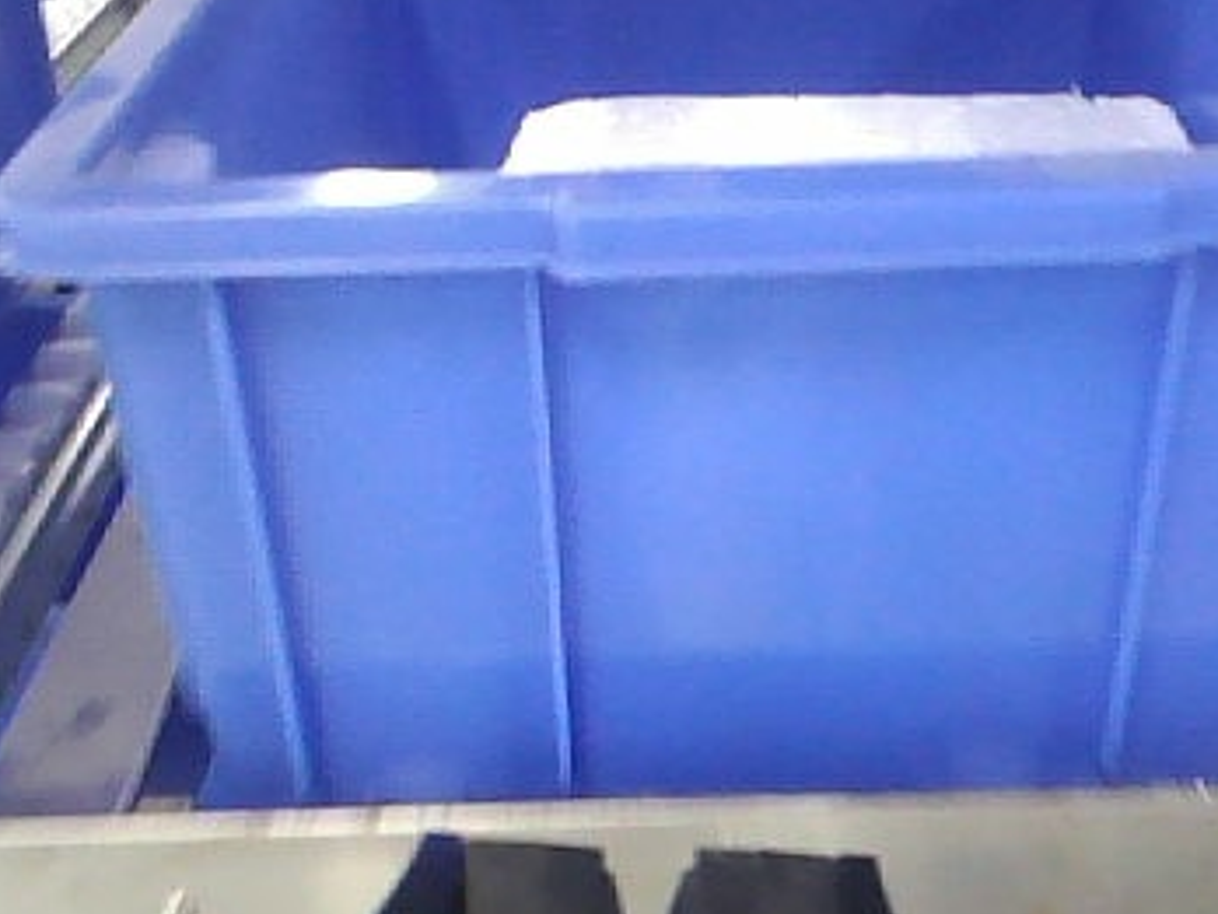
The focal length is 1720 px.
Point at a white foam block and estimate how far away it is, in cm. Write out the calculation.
Location: (603, 134)
Opposite edges: (515, 137), (1172, 114)
Size in the image = √((1172 - 515)² + (137 - 114)²) = 657 px
Physical size ≈ 24.3 cm
Depth = focal length · physical size / size in the image = 1720 · 24.3 / 657 = 63.6 cm
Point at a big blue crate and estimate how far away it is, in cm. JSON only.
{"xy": [1107, 467], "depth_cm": 39.4}
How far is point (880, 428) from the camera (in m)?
0.39
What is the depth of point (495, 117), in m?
0.80
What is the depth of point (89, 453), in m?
0.54
